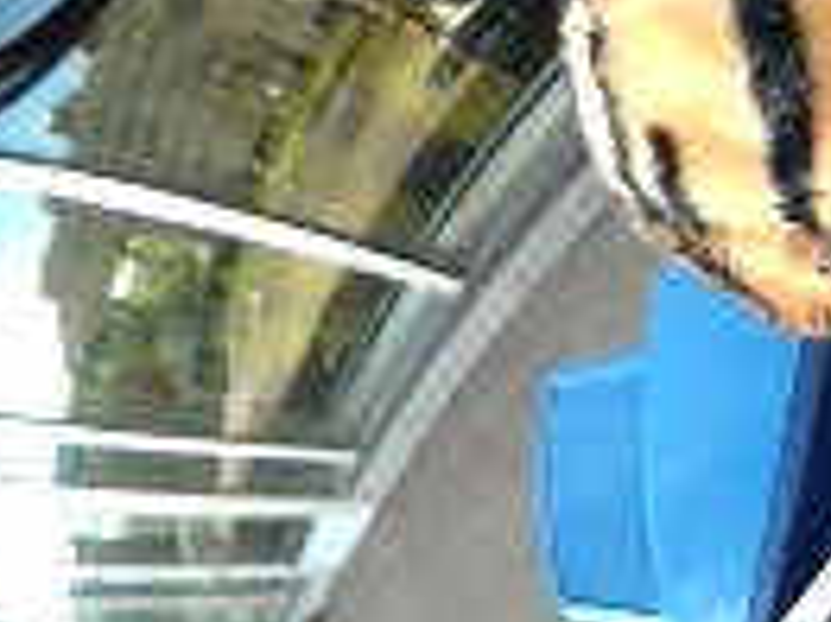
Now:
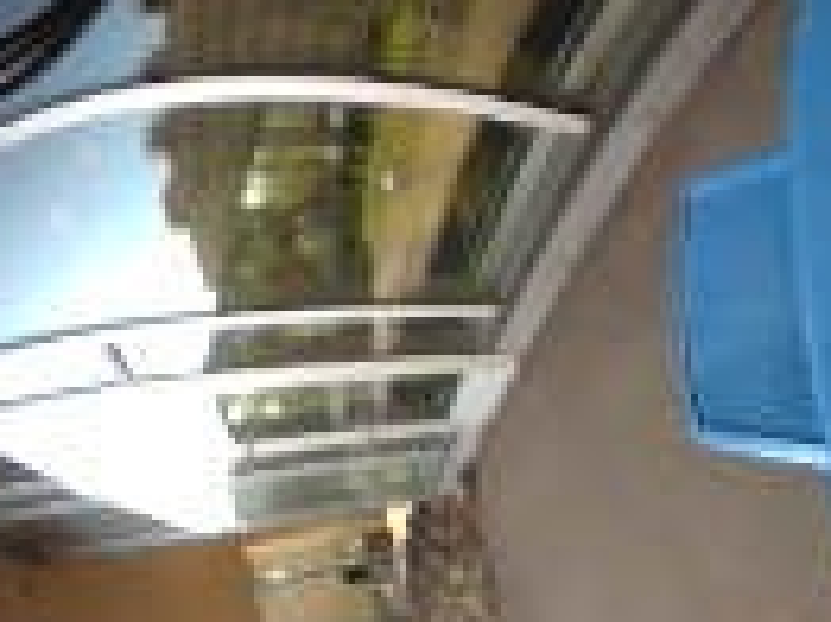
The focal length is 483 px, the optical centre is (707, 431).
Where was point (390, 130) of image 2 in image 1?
[261, 255]
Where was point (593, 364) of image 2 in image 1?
[449, 519]
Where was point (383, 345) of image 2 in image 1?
[231, 481]
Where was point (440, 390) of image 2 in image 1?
[290, 533]
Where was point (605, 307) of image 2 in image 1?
[463, 462]
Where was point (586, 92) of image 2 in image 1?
[461, 250]
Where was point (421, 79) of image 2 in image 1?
[297, 220]
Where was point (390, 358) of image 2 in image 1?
[238, 496]
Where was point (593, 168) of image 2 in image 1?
[463, 323]
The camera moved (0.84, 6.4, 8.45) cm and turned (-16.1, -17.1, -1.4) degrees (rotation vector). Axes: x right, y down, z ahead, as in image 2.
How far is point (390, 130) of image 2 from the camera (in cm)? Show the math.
Same point in image 1: (261, 255)
Lens distortion: too large to triangulate
Depth ~ 119.5 cm
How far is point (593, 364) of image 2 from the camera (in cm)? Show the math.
Same point in image 1: (449, 519)
Lens distortion: too large to triangulate
Depth ~ 201.5 cm
